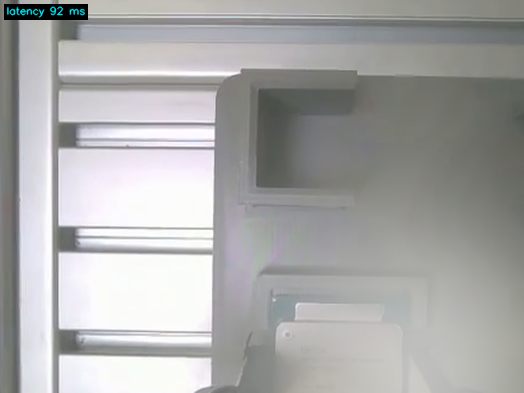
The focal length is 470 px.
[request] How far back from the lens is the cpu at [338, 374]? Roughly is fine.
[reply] ~15 cm.
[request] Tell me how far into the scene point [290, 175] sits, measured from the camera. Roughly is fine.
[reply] ~17 cm.
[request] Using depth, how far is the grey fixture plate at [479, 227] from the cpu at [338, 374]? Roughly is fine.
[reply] ~7 cm.
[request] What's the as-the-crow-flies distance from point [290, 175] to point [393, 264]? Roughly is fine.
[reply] ~5 cm.
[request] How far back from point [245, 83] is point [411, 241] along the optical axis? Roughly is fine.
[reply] ~3 cm.
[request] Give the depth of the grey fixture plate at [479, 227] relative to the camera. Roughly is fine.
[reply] ~16 cm.
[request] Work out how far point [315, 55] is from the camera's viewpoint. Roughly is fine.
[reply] ~18 cm.
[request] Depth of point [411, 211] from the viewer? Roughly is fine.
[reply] ~17 cm.
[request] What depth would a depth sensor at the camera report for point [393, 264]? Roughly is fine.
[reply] ~17 cm.
